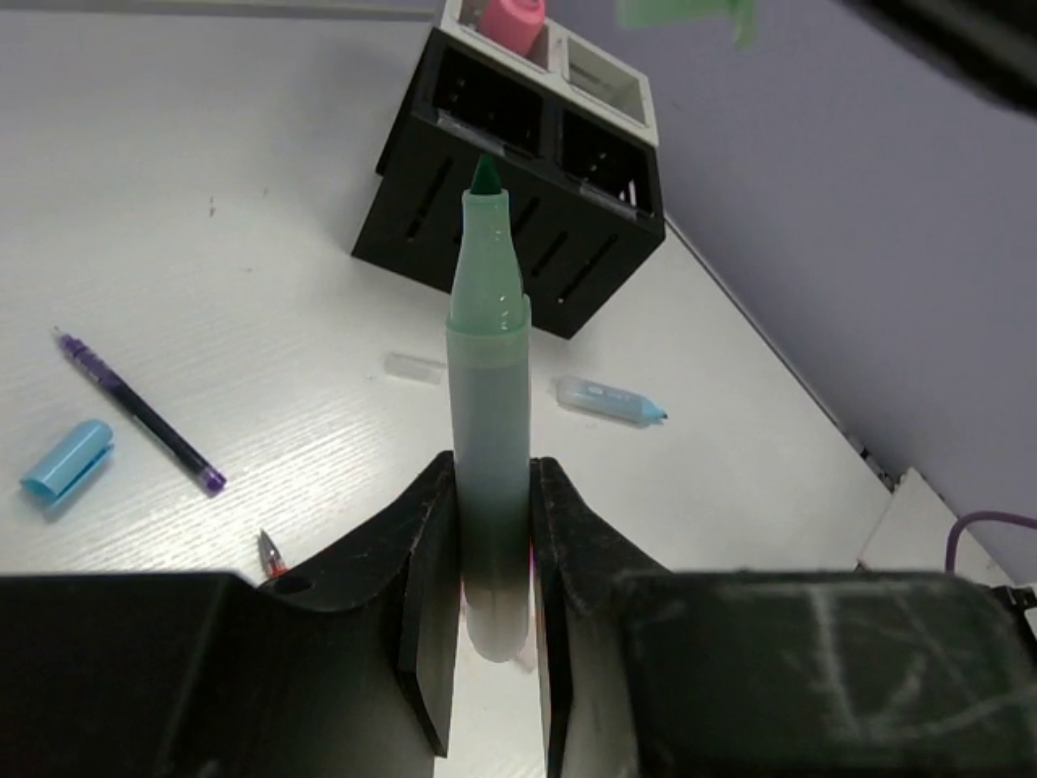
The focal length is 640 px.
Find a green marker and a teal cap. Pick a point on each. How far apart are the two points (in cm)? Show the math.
Green marker: at (488, 323), depth ≈ 9.8 cm
Teal cap: at (62, 470), depth ≈ 29.1 cm
Gap across the image ≈ 21.3 cm
Depth gap = 29.1 - 9.8 = 19.3 cm
Straight-line distance = √(gap across the image² + depth gap²) = √(21.3² + 19.3²) = 28.7 cm
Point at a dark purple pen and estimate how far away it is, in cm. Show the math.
Position in the image: (76, 349)
Edge pixels: (55, 328), (221, 490)
Size in the image = √((221 - 55)² + (490 - 328)²) = 232 px
Real size ≈ 12.6 cm
Depth = focal length · real size / size in the image = 640 · 12.6 / 232 = 34.8 cm
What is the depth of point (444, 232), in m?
0.440
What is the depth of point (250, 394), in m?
0.372
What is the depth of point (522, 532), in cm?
9.5
